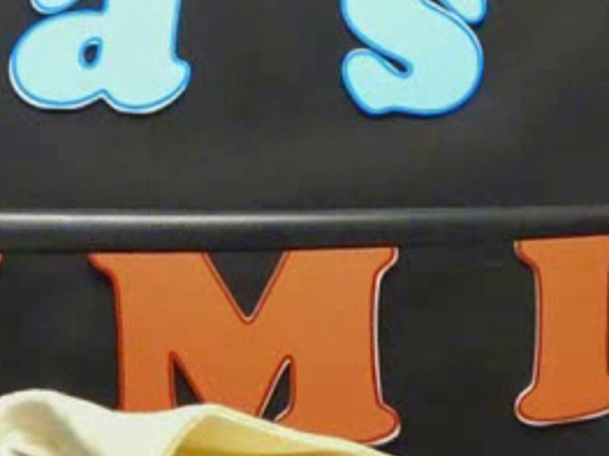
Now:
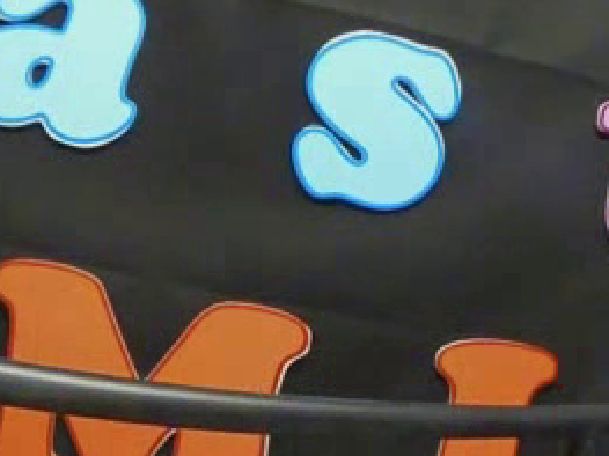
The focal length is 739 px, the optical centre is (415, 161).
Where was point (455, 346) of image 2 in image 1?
[529, 240]
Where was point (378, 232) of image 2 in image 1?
[437, 135]
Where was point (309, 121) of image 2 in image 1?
[352, 46]
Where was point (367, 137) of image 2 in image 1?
[408, 51]
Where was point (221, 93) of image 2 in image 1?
[264, 37]
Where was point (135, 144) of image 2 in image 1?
[194, 100]
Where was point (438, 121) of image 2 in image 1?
[470, 24]
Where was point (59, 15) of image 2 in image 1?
out of view
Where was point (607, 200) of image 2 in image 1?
out of view
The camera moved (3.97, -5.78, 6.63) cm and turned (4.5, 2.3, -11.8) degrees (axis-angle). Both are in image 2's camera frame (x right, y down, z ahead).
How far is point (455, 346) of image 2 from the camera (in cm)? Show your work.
Match in image 1: (529, 240)
Lens distortion: too large to triangulate
Estimated depth: about 90.4 cm
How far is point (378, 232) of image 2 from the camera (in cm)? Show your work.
Match in image 1: (437, 135)
Lens distortion: too large to triangulate
Estimated depth: about 91.2 cm
